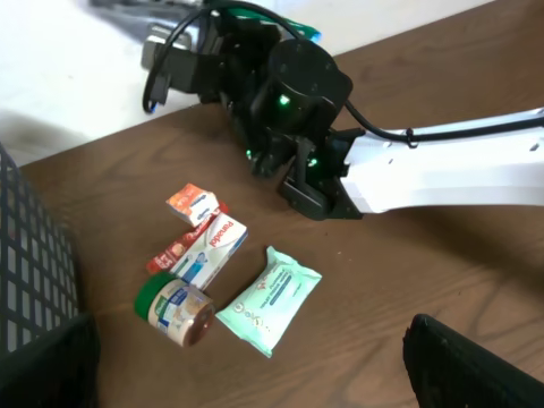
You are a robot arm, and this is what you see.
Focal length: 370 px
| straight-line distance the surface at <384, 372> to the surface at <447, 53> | 25.7 in. |
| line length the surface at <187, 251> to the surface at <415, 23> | 27.7 in. |
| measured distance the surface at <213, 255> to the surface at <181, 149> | 9.5 in. |
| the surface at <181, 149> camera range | 26.3 in. |
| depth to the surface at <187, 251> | 21.1 in. |
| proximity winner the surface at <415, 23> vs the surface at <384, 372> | The surface at <384, 372>. |
